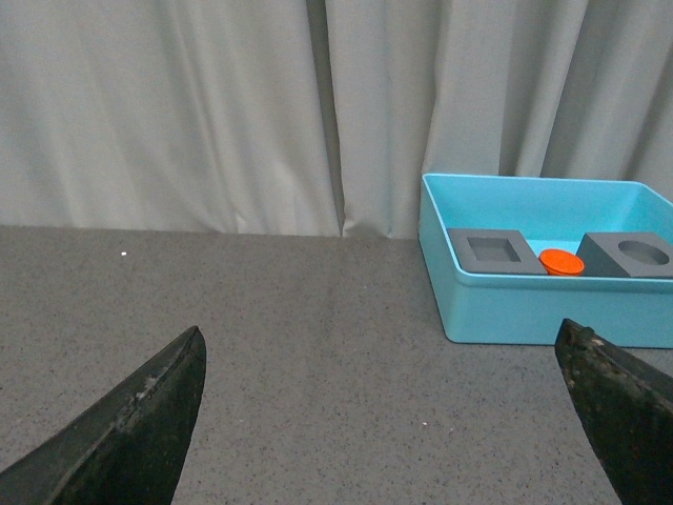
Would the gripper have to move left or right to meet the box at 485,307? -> Right, as far as I can tell.
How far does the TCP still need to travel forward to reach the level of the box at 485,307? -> 10.4 in ahead.
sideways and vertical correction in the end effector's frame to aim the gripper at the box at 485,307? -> It's 5.6 in right and 7.4 in down.
